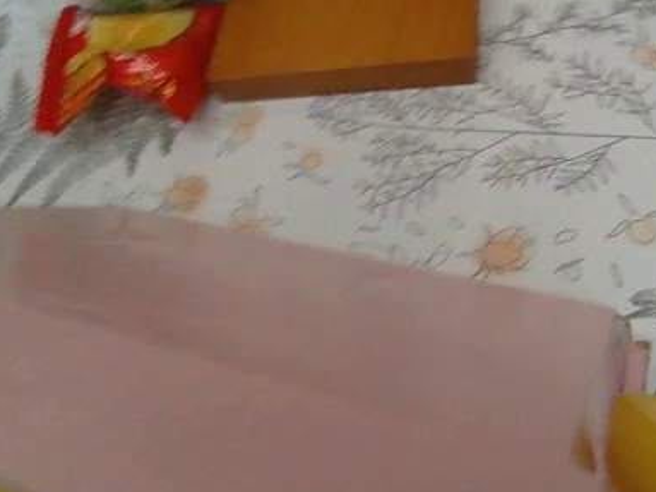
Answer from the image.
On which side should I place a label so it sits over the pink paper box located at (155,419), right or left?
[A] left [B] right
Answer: [A]
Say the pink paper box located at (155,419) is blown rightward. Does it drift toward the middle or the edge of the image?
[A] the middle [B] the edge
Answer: [A]
